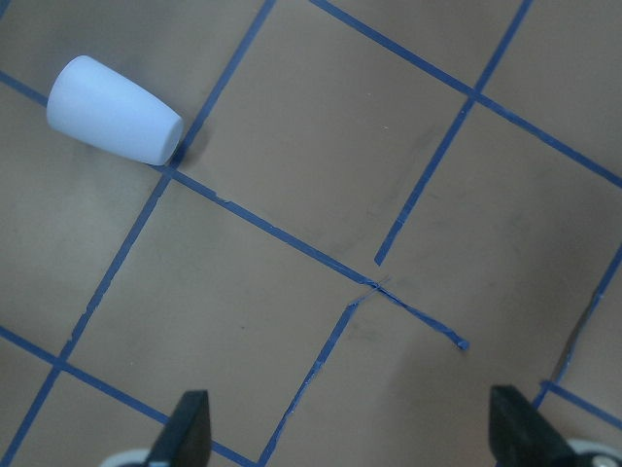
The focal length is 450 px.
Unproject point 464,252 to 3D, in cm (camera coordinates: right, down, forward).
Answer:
(16.8, 2.1, 50.4)

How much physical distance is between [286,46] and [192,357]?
0.354 meters

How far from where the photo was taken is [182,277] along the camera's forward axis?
49.2cm

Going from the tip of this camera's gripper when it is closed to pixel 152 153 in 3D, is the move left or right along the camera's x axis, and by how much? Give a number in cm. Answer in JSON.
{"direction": "left", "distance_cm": 17.0}

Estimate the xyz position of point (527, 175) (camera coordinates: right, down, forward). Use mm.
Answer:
(239, -65, 505)

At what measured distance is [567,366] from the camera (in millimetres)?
512

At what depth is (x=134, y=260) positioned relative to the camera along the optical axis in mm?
491

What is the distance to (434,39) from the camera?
49.8 centimetres

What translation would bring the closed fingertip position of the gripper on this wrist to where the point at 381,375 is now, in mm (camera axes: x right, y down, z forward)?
(64, 100, 343)

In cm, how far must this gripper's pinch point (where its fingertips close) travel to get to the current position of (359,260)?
34.3

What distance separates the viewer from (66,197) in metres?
0.488

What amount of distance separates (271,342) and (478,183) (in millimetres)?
289

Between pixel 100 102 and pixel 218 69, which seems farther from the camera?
pixel 218 69

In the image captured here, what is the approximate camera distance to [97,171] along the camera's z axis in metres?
0.488

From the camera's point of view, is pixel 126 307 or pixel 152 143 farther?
pixel 126 307

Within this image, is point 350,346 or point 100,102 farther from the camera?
point 350,346

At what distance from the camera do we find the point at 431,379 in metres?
0.505

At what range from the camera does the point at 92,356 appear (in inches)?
19.25

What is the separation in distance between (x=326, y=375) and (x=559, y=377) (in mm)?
265

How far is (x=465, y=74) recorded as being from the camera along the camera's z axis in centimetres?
49.9

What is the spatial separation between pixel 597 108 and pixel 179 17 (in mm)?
473

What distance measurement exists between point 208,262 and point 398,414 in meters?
0.271

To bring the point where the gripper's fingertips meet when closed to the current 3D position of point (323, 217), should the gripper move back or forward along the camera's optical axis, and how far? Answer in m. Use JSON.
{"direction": "forward", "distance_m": 0.337}

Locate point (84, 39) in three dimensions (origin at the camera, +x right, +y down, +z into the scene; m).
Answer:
(-0.246, -0.209, 0.484)

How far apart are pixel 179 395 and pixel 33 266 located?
0.210 metres
